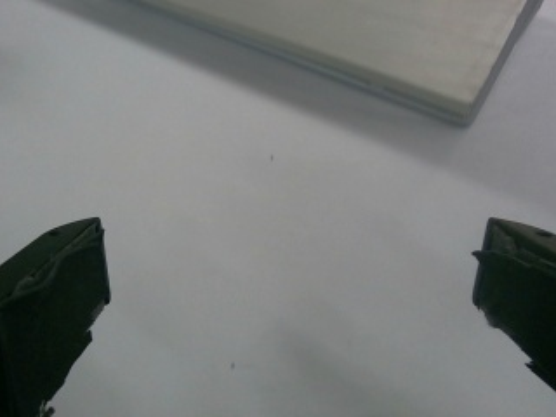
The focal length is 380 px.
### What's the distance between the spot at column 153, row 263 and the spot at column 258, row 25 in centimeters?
18.9

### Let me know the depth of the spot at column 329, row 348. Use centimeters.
15.5

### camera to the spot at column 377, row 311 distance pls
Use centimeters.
16.4

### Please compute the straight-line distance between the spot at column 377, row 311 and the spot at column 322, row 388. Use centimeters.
4.0

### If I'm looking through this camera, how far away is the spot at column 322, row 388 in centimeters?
14.7

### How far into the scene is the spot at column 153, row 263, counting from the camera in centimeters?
17.7

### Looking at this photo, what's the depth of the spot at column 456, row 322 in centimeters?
16.1

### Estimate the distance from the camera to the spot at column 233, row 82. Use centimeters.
25.7

